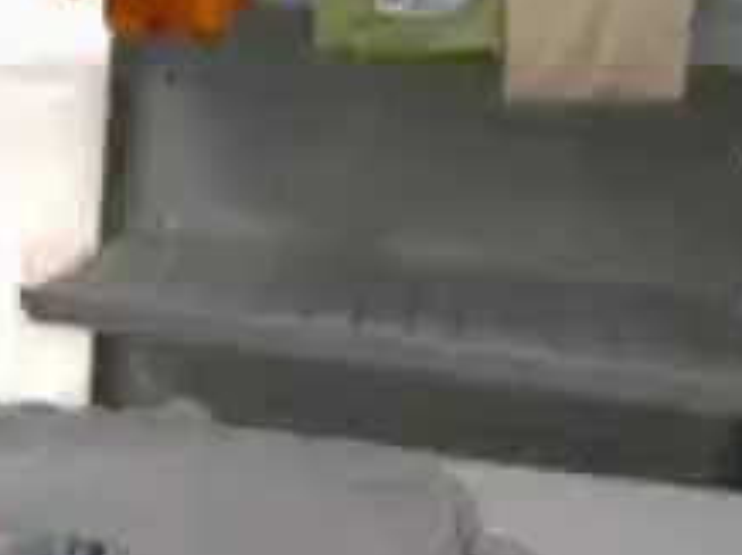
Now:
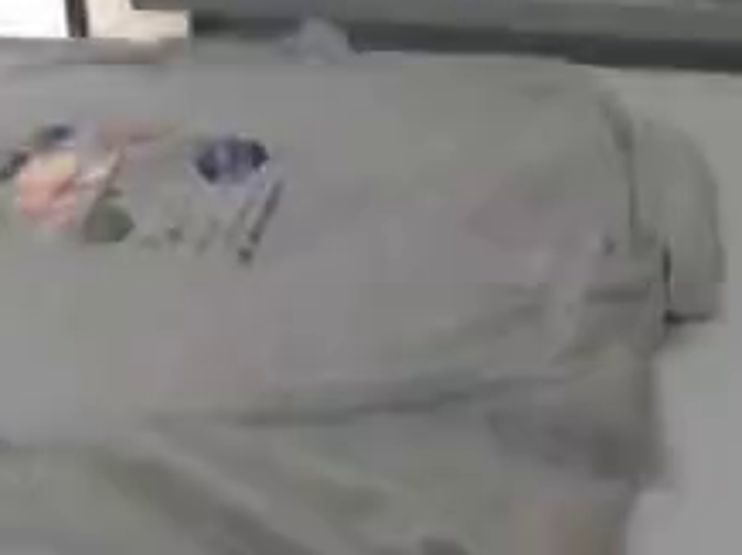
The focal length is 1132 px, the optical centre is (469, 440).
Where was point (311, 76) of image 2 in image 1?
[172, 457]
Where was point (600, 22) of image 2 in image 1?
[488, 368]
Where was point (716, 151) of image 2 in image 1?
out of view
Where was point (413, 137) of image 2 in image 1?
[258, 548]
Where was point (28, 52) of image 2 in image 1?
out of view
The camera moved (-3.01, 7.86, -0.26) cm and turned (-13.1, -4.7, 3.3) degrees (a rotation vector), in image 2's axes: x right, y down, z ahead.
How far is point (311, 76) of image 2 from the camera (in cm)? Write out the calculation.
In image 1: (172, 457)
Lens distortion: small
With the camera's turn undone = (172, 457) rotated by (13.1, 4.7, -3.3) degrees = (258, 211)
Parallax in y = 211 - 76 = 135 px
Pixels from centre = 211 - 440 = -229 px
Depth = (focal length × move down - pixels from centre × move ahead) / parallax = (1132 × 7.86 - (-229) × (-0.26)) / 135 = (8897.52 - 59.54) / 135 = 8837.98 / 135 = 65.5 cm
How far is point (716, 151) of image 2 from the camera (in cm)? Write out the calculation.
In image 1: out of view, so can't triangulate
Depth by eye ≈ 56.7 cm
